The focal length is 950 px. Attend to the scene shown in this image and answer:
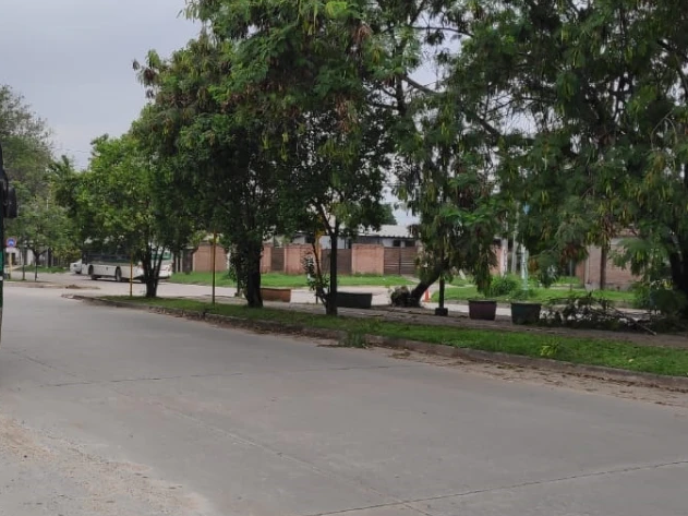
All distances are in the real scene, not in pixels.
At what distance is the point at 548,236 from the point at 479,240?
4.86 ft

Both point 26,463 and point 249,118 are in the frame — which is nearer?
point 26,463

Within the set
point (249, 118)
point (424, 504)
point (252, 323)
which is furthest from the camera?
point (252, 323)

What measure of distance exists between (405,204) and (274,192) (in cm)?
489

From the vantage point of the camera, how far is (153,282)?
1326 inches

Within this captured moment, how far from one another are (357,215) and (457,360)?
5.59 m

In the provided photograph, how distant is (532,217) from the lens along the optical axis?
52.9ft

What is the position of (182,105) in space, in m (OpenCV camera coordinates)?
(-3.77, -3.57, 21.79)

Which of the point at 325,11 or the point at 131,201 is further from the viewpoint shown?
the point at 131,201

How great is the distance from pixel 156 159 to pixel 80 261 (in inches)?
1619

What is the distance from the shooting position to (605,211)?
15.2m

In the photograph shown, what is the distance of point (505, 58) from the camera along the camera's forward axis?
56.1ft

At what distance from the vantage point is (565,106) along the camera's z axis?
16.9 m

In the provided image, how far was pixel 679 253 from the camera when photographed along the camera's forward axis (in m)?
21.6

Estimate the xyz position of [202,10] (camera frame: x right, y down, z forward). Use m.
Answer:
(-2.90, -5.09, 19.13)

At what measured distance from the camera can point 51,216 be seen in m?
57.3

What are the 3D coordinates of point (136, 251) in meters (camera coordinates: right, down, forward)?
(-7.24, -0.22, 32.57)

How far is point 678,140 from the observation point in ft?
49.5

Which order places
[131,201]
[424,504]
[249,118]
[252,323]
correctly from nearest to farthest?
[424,504]
[249,118]
[252,323]
[131,201]

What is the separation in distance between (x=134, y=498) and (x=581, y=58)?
11.7 metres

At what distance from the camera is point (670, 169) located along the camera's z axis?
1514cm

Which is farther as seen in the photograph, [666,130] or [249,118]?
[249,118]

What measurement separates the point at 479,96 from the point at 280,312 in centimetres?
922
